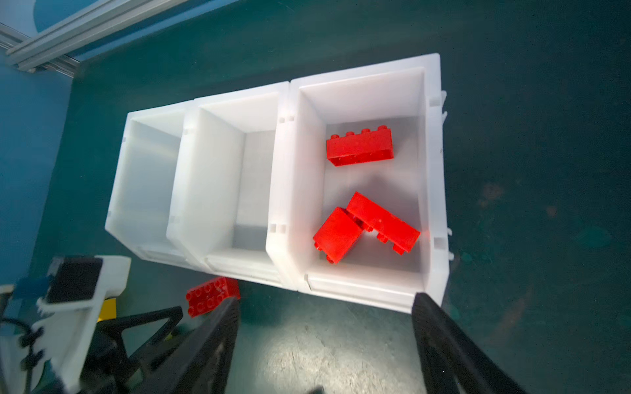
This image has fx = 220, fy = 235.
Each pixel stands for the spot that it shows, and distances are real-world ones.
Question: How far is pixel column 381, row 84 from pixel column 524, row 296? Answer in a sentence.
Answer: Measured point to point, pixel column 381, row 84 and pixel column 524, row 296 are 19.6 centimeters apart.

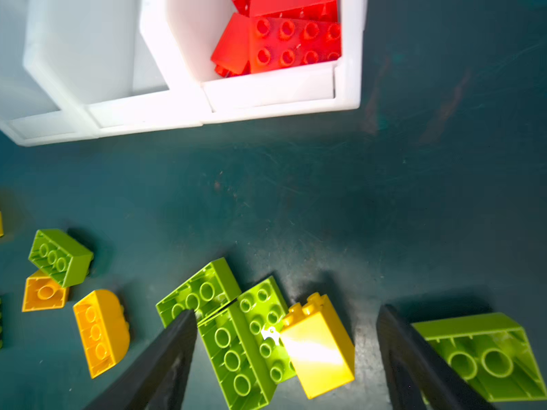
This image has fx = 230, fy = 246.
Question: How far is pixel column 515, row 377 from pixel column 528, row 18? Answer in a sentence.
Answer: Measured point to point, pixel column 515, row 377 and pixel column 528, row 18 are 19.9 centimeters apart.

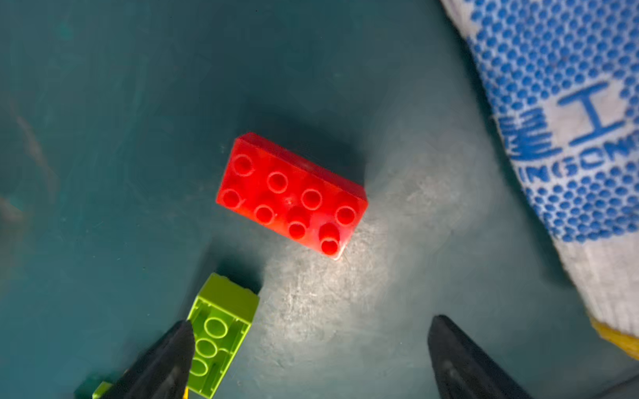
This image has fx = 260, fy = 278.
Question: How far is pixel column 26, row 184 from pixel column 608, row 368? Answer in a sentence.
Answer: Measured point to point, pixel column 26, row 184 and pixel column 608, row 368 are 34.9 centimeters apart.

